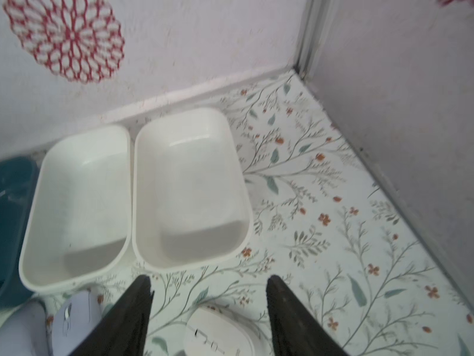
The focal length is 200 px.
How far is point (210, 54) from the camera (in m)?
0.455
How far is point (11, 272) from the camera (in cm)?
28.4
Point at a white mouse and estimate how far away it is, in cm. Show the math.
Pixel: (218, 332)
Edges: (185, 329), (258, 329)
Size in pixels = 258 - 185 = 73 px
Real size ≈ 9.7 cm
Distance = focal length · real size / size in pixels = 200 · 9.7 / 73 = 26.6 cm
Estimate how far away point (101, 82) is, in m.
0.444
